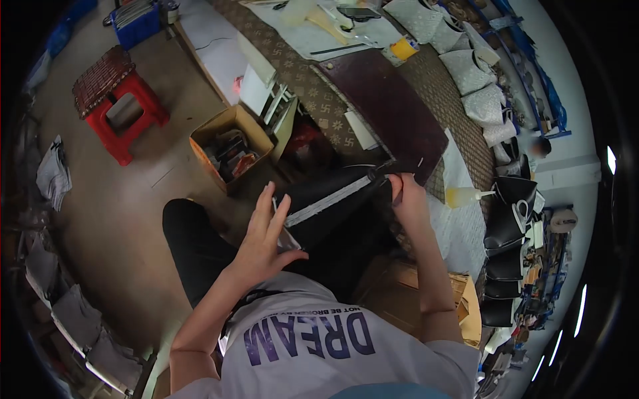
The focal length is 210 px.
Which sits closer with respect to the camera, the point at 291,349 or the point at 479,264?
the point at 291,349

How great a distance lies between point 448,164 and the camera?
621 millimetres

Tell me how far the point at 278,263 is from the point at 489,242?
1.04 meters

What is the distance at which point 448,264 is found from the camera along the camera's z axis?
22.13 inches

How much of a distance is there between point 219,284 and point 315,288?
232mm

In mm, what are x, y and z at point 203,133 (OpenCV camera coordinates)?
(-465, -303, 729)

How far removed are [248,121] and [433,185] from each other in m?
0.75

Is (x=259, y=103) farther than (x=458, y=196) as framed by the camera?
Yes

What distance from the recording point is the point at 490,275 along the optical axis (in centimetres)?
73.4

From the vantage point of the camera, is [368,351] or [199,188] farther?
[199,188]

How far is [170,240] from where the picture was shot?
48.3cm

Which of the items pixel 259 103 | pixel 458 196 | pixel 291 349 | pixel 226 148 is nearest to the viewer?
pixel 291 349

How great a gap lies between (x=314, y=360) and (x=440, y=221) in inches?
21.67

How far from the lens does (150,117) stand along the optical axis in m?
0.78

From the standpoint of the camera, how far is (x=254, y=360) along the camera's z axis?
18.2cm

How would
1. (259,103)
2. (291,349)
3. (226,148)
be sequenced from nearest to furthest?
(291,349) → (259,103) → (226,148)

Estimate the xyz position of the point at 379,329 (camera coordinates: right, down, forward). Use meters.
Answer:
(0.091, 0.172, 0.239)

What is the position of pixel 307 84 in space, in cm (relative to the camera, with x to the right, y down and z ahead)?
(-1.7, -27.2, 40.3)

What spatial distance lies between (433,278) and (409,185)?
0.594ft

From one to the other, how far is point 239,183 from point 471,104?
4.247 ft

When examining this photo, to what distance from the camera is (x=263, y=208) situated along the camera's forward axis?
1.036 ft

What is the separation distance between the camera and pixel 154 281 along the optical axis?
2.282ft

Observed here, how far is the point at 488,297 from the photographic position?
2.461 feet
